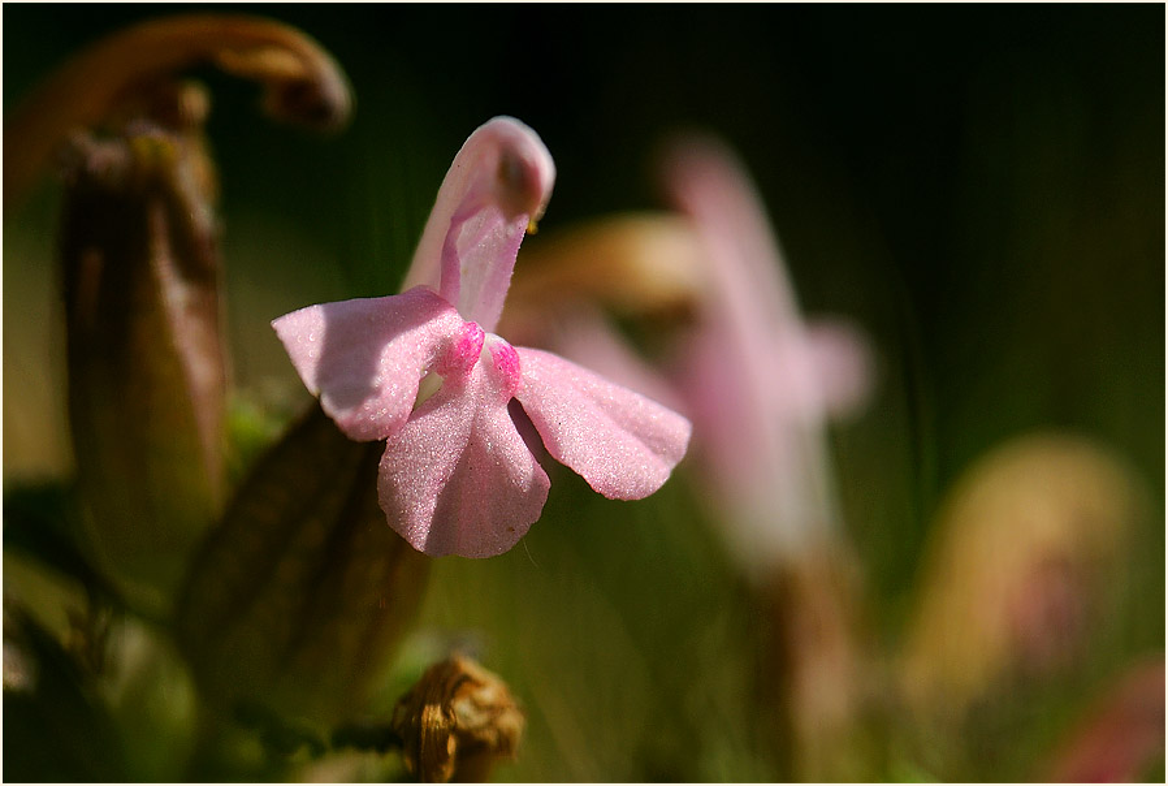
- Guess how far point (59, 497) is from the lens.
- approx. 6.3 centimetres
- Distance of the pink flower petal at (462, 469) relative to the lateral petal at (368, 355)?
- approx. 0.4 centimetres
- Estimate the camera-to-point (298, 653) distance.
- approx. 5.7 centimetres
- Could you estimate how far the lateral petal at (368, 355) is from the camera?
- approx. 4.6 centimetres
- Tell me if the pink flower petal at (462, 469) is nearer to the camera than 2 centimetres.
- no
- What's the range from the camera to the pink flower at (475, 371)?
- approx. 4.8 centimetres
